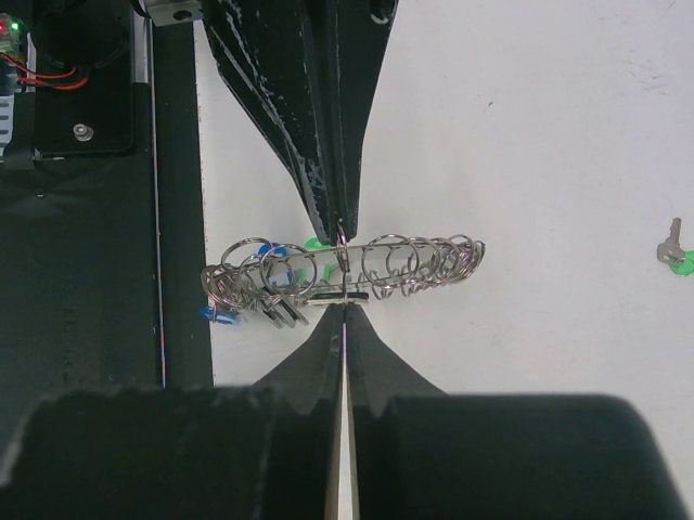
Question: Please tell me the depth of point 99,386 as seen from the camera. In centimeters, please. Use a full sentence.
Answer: Point 99,386 has a depth from the camera of 29 cm.

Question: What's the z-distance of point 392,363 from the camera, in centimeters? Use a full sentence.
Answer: In camera coordinates, point 392,363 has a depth of 9 cm.

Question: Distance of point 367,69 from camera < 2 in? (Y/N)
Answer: N.

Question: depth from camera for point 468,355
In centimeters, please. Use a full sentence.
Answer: Point 468,355 appears at a camera distance of 35 cm.

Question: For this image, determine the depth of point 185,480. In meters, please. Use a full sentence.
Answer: The camera sees point 185,480 at a depth of 0.03 m.

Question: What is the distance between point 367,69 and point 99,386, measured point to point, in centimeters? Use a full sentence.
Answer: The segment joining point 367,69 and point 99,386 has a length of 29 cm.

